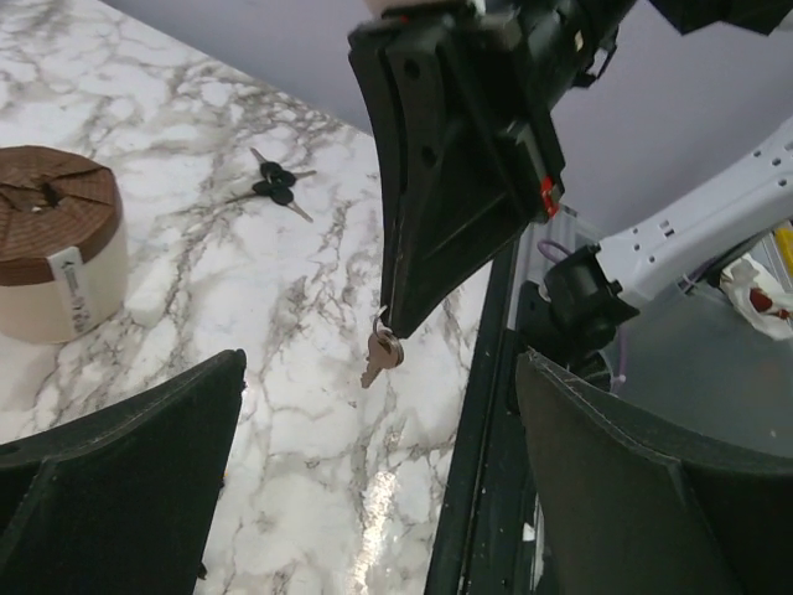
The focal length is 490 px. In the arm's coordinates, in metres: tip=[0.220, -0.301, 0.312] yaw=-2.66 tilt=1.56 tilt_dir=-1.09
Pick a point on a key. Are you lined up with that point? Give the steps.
Key: at (387, 356)
Spot straight below the gripper: (265, 561)
Offset right in the picture ≈ 0.022 m
Offset up in the picture ≈ 0.047 m
Picture right, in the arm's axes = (cos(yaw), sin(yaw)) = (cos(-2.66), sin(-2.66)) = (-0.886, -0.463)
Picture up, in the arm's axes = (-sin(yaw), cos(yaw)) = (0.463, -0.886)
Move = offset right · picture right + offset up · picture up = 0.022 · (-0.886, -0.463) + 0.047 · (0.463, -0.886) = (0.002, -0.052) m
Goal = tip + move = (0.220, -0.301) + (0.002, -0.052) = (0.222, -0.353) m
Distance to move = √(0.002² + (-0.052)²) = 0.052 m
Lined up (within 0.02 m)? 0.052 ≥ 0.02, so no
